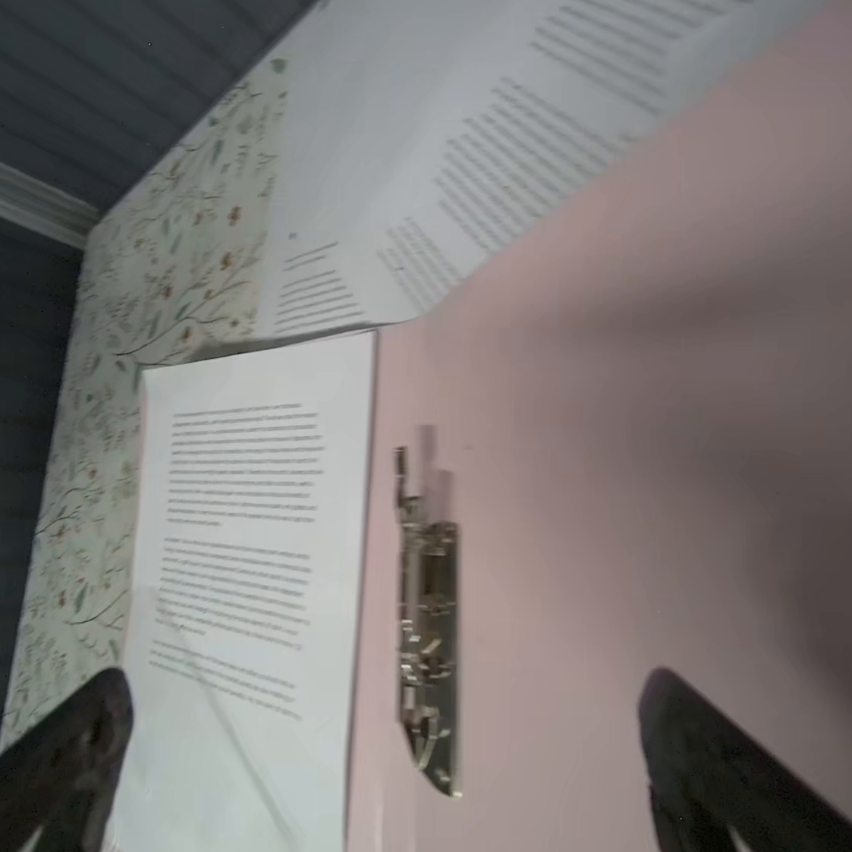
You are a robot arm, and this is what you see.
For alignment with the printed page seen at <254, 461>, is a left correction of the hand required? Return a boolean.

true

What direction, left or right, puts the gripper in line with the metal clip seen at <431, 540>?

right

Is the metal clip still farther away than 10 centimetres along the line the tool tip is pointing? Return a boolean.

true

